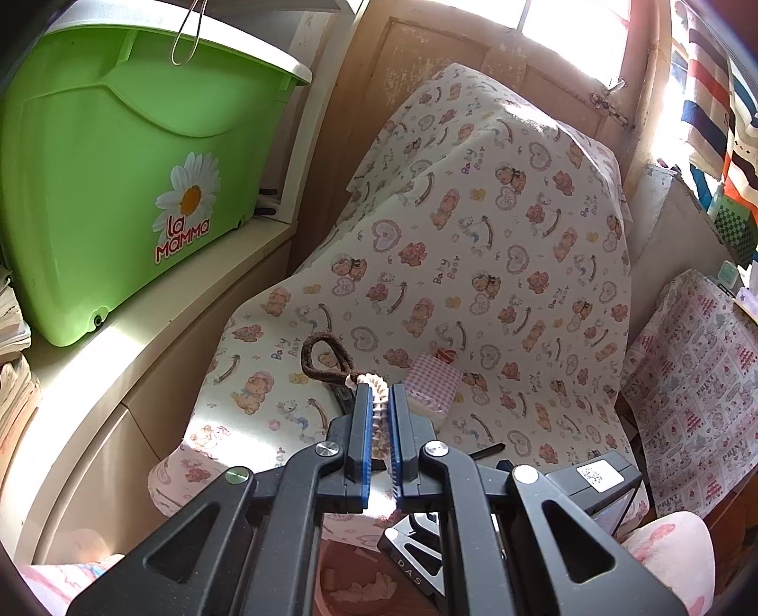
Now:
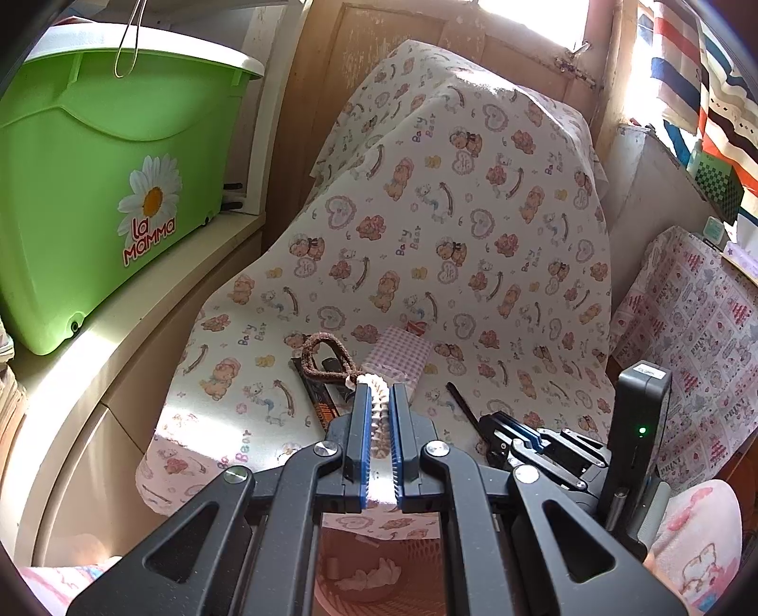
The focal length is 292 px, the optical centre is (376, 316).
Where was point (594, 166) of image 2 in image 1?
[622, 207]
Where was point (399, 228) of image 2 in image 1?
[439, 257]
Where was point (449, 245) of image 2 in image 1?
[484, 278]
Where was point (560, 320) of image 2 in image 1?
[577, 356]
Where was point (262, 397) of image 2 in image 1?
[296, 415]
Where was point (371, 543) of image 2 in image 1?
[369, 557]
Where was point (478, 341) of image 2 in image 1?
[501, 372]
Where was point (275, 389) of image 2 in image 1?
[309, 408]
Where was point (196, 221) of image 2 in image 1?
[230, 223]
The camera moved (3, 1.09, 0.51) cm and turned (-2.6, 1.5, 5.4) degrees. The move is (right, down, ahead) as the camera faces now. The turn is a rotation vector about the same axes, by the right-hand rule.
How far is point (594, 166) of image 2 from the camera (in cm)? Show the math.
In image 1: (622, 207)
Lens distortion: too large to triangulate
Depth ≈ 40.5 cm
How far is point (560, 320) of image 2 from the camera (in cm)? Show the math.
In image 1: (577, 356)
Lens distortion: too large to triangulate
Depth ≈ 38.7 cm
